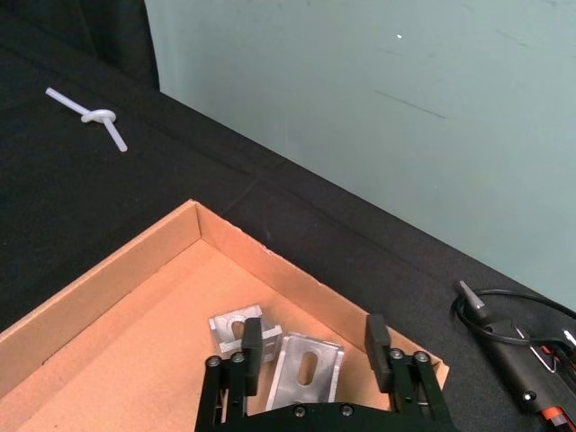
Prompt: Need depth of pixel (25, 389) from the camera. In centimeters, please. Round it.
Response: 20 cm.

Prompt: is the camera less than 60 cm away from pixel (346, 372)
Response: Yes.

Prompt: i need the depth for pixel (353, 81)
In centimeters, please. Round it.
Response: 59 cm.

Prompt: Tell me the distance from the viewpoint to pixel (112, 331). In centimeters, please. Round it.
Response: 23 cm.

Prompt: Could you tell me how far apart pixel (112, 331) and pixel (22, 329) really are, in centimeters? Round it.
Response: 5 cm.

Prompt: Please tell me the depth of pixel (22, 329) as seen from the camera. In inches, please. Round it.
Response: 7 in.

